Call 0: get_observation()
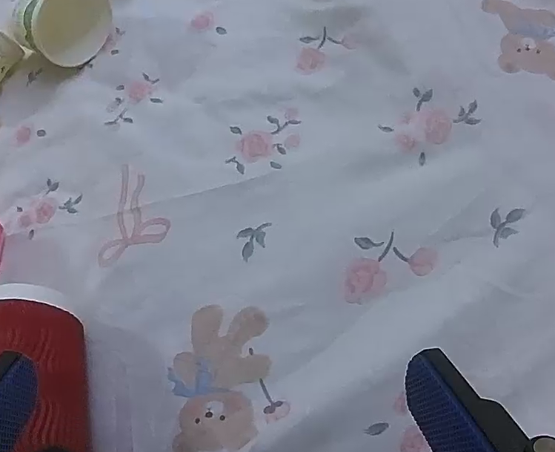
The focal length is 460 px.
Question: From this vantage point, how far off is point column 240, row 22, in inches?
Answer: approximately 12.1 inches

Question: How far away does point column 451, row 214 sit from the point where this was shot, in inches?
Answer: approximately 8.6 inches

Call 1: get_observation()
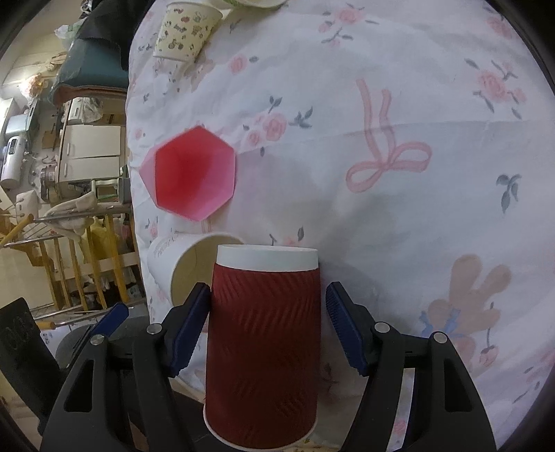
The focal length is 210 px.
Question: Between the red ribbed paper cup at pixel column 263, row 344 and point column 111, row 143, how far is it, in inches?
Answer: approximately 109.0 inches

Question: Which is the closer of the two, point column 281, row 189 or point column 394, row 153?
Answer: point column 394, row 153

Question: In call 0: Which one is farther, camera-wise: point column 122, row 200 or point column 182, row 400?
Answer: point column 122, row 200

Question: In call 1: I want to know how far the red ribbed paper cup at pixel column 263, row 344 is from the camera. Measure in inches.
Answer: approximately 3.7 inches

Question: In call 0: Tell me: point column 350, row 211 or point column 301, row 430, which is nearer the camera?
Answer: point column 301, row 430

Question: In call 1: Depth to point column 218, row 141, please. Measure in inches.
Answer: approximately 5.6 inches

